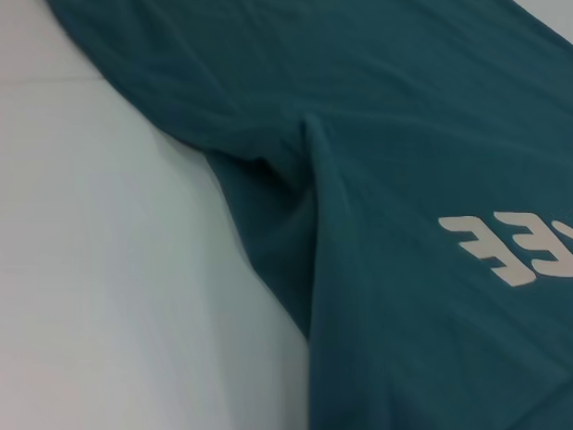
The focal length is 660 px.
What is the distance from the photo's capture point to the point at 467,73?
54.2cm

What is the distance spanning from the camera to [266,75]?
1.466 feet

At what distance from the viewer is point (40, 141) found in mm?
329

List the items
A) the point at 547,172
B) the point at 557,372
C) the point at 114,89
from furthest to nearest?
the point at 547,172, the point at 114,89, the point at 557,372

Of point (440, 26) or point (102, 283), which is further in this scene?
point (440, 26)

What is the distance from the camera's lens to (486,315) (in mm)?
309

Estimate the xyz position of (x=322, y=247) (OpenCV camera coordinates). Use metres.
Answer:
(0.017, 0.015, 0.304)

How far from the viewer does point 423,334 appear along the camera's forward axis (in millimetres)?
288

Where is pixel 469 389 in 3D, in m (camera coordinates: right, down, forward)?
(0.073, 0.070, 0.269)

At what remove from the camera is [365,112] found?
1.455ft

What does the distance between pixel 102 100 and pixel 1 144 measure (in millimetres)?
71

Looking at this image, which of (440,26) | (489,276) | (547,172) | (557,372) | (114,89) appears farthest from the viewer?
(440,26)

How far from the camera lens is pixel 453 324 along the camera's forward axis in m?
0.30

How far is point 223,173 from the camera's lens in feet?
1.14

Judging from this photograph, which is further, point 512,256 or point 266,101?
point 266,101

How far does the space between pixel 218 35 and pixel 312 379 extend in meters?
0.30

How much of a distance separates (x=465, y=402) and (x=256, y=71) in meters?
0.27

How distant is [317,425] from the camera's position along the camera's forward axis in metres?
0.24

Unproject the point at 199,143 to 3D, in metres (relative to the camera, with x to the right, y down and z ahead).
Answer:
(-0.048, -0.039, 0.360)

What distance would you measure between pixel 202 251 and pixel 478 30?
0.44 m

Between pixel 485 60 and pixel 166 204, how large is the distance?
0.37 metres

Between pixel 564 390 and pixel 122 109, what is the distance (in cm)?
26.3
